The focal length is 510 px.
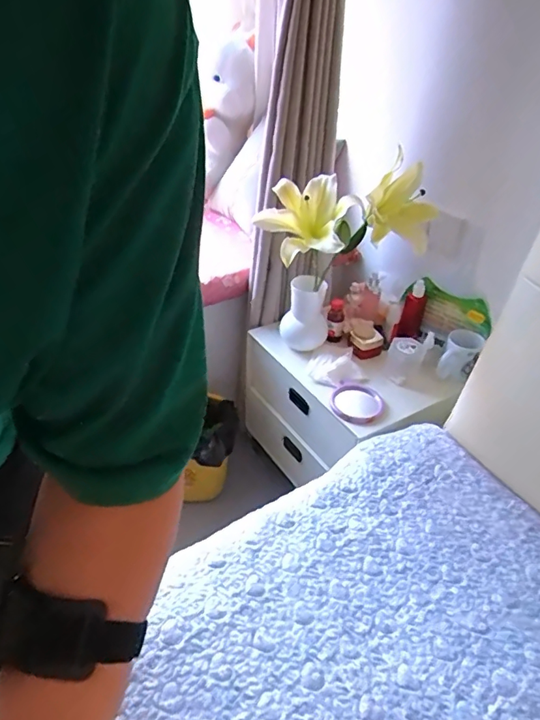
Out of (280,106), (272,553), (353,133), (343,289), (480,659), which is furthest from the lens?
(343,289)

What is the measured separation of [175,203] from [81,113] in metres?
0.05

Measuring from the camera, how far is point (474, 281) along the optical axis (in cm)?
108.6

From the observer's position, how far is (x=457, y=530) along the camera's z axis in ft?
2.60

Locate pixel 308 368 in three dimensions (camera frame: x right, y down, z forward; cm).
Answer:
(8.7, 1.8, 115.1)

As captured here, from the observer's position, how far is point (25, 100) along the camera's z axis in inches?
6.20

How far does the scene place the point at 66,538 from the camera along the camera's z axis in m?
0.30

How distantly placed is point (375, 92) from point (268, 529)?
1.02 meters

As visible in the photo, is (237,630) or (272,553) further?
(272,553)

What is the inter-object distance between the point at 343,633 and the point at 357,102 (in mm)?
1172

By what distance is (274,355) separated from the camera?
120.2 cm

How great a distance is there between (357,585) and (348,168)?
1.04 metres

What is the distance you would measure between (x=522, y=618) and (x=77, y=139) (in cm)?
78.3

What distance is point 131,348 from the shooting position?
238mm

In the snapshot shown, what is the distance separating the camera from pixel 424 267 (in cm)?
117.6

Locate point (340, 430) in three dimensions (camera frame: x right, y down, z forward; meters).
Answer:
(0.145, 0.145, 1.052)

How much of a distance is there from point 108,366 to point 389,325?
3.566 ft

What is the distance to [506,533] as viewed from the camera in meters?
0.78

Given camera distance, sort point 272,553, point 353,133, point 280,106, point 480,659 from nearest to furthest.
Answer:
point 480,659, point 272,553, point 280,106, point 353,133

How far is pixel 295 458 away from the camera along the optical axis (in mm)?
1256

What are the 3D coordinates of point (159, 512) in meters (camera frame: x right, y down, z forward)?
(-0.069, 0.096, 0.319)

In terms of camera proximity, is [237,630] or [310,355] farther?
[310,355]

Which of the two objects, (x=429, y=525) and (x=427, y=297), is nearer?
(x=429, y=525)
